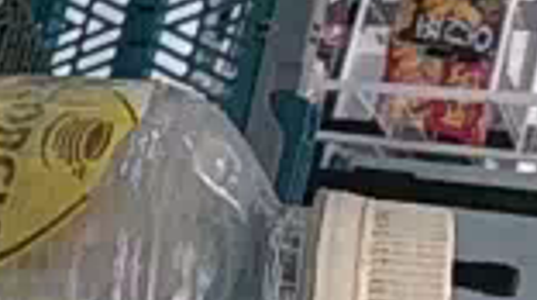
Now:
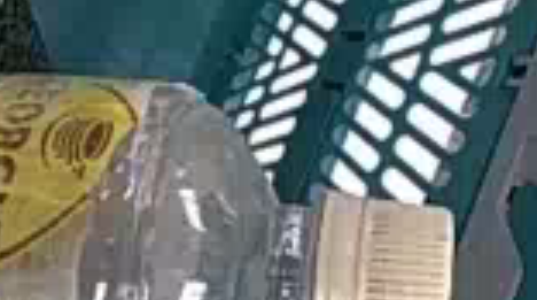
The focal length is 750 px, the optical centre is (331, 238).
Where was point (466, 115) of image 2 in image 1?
[235, 56]
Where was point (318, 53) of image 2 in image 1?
[119, 21]
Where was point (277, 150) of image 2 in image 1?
hidden
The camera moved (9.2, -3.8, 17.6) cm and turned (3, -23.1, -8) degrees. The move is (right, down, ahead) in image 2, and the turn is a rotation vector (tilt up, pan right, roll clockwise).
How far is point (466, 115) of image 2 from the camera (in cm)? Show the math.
Same point in image 1: (235, 56)
Lens distortion: small
Corrected for the turn = (235, 56) rotated by (-3, 23.1, 8) degrees = (567, 101)
Shift in x = 567 - 466 = 101 px
Pixels from centre = 567 - 331 = 236 px
Depth = (focal length × move right - pixels from centre × move ahead) / shift = (750 × 9.2 - 236 × 17.6) / 101 = (6900 - 4153.6) / 101 = 2746.4 / 101 = 27.2 cm
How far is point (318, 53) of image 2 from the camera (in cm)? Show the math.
Same point in image 1: (119, 21)
Lens distortion: small
Corrected for the turn = (119, 21) rotated by (-3, 23.1, 8) degrees = (456, 62)
Shift in x = 456 - 318 = 138 px
Pixels from centre = 456 - 331 = 125 px
Depth = (focal length × move right - pixels from centre × move ahead) / shift = (750 × 9.2 - 125 × 17.6) / 138 = (6900 - 2200) / 138 = 4700 / 138 = 34.1 cm
